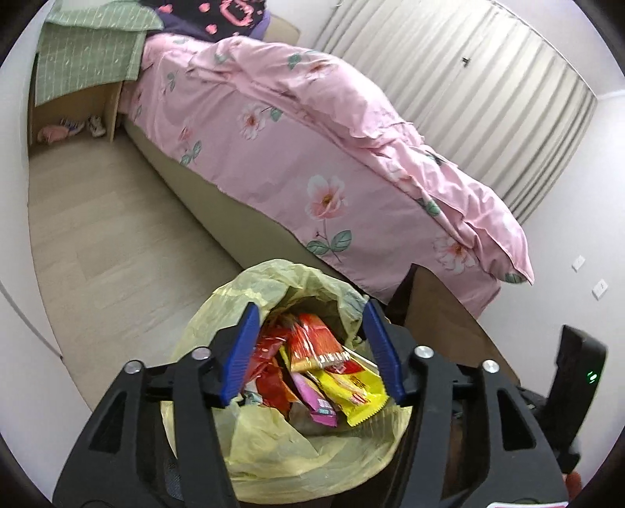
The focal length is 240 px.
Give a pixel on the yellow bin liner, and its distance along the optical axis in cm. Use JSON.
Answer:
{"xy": [274, 442], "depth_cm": 13.0}

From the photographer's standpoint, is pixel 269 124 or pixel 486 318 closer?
pixel 269 124

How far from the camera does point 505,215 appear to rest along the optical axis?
0.395 meters

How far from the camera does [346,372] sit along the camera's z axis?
9.97 inches

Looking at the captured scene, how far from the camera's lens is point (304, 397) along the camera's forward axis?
205 millimetres

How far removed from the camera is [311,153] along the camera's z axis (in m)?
0.532

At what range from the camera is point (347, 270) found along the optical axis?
0.595 metres

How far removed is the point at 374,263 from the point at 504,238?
31.5cm

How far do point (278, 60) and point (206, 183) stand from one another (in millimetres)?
463

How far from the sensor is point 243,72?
54.4 cm

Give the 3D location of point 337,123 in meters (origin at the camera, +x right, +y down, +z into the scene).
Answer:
(0.056, -0.255, 0.438)

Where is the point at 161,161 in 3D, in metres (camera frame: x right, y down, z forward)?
(-0.649, -0.385, 0.854)

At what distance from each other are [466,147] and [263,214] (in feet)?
6.602

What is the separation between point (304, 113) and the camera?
0.503 m

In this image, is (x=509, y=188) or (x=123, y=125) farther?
(x=509, y=188)

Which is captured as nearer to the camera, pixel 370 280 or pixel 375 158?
pixel 375 158

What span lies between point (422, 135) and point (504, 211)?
72.08 inches

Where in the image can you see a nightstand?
(90,63)

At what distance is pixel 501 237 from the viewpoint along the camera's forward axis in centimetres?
38.7
